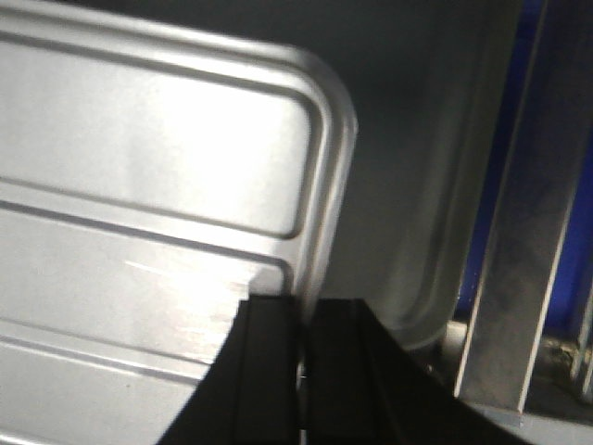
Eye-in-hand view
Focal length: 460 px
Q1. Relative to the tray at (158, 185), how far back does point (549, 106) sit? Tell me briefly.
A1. Looks like 4.1 inches.

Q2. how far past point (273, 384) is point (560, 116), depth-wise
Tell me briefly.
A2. 5.7 inches.

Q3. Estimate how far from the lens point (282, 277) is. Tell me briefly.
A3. 4.7 inches or so.

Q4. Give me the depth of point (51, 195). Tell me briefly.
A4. Around 5.0 inches.

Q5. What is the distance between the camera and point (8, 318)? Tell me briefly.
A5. Roughly 5.5 inches.

